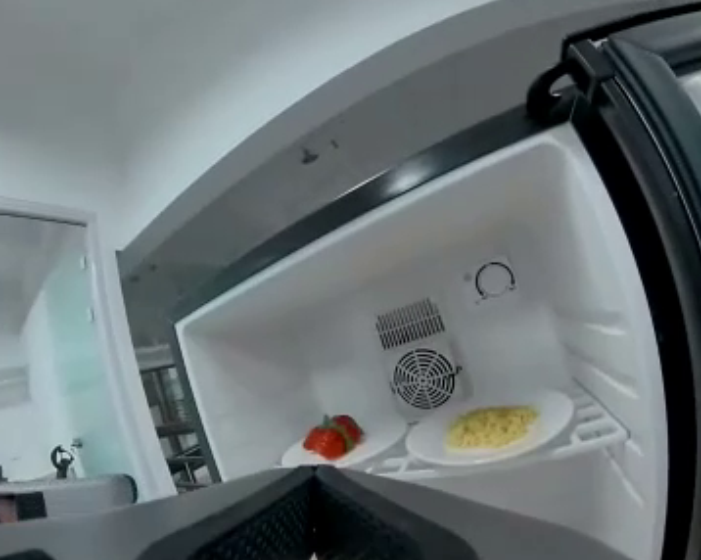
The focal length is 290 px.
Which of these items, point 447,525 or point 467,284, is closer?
point 447,525

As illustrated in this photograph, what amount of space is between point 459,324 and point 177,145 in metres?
1.593

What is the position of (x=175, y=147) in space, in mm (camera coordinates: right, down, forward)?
(-873, -707, 1334)

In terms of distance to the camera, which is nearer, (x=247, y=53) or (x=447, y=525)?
(x=447, y=525)

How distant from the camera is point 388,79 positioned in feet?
3.739

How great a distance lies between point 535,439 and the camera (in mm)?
174

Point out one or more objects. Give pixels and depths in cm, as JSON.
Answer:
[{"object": "yellow food", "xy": [494, 427], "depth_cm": 21.5}, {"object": "strawberries", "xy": [335, 439], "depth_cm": 27.4}]

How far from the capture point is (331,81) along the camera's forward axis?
1.069 m

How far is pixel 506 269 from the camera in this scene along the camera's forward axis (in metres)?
0.320

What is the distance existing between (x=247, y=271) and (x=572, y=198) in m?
0.223

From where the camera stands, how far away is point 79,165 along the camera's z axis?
1.334 meters

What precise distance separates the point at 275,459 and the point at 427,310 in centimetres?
25.8

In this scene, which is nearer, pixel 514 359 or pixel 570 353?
pixel 570 353

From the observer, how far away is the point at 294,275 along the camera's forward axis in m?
0.226

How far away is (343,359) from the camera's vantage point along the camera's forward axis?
15.92 inches

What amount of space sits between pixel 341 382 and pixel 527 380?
9.54 inches

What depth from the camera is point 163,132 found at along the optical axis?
1372 millimetres

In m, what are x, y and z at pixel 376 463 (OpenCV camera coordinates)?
(0.026, 0.159, 0.228)
